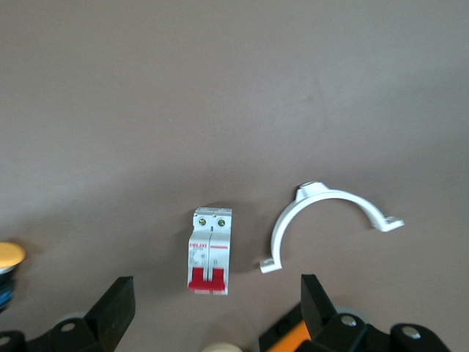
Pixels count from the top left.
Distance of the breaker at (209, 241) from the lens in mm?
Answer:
251 mm
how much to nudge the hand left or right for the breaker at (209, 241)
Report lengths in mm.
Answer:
left: 12 mm
